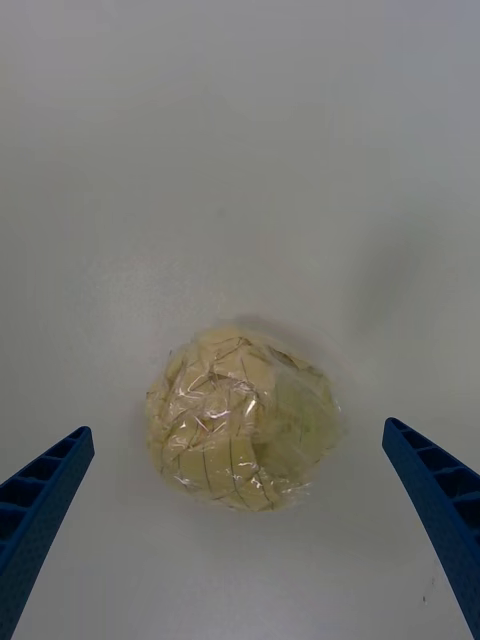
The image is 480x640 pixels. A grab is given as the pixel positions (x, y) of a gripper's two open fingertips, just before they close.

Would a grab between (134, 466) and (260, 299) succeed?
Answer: Yes

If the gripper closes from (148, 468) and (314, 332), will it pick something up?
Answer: Yes

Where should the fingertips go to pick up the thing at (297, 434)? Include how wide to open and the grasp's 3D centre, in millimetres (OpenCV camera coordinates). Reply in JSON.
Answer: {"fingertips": [[116, 389], [355, 426]], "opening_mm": 88, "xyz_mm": [0, 31, 142]}

